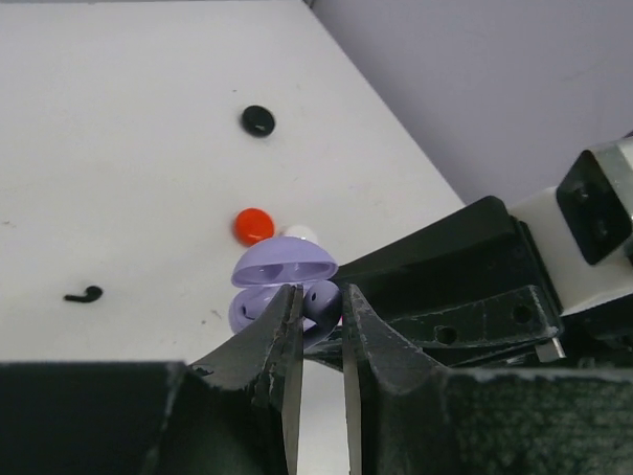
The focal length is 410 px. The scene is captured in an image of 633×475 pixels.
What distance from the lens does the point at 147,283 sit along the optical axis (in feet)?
1.387

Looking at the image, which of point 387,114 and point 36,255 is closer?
point 36,255

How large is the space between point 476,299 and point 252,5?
0.714 metres

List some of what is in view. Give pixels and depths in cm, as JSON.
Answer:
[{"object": "black earbud", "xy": [90, 294], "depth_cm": 38.9}, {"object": "red round case", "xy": [252, 225], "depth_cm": 49.0}, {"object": "lilac earbud", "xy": [323, 300], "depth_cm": 14.4}, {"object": "open case", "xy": [284, 257], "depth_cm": 17.5}, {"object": "black round case", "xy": [257, 120], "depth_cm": 57.7}]

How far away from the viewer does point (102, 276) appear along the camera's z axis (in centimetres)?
40.7

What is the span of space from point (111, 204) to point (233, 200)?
13.9 centimetres

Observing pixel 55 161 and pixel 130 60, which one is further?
pixel 130 60

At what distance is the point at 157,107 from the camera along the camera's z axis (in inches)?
21.02

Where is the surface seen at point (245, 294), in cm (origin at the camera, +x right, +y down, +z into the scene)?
(-3.1, 2.5, 18.1)

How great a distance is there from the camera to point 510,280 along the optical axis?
0.626 feet

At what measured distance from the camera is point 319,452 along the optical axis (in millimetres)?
416

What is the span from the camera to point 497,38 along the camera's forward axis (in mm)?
627

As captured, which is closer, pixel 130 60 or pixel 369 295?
pixel 369 295

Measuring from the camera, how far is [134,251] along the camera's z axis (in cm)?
43.2

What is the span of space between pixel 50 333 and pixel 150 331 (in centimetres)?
8.3

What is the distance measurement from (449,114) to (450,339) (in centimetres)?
62.8

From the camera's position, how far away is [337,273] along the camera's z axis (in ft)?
0.658

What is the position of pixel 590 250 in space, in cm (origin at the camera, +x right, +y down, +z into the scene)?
(11.9, 0.6, 17.5)
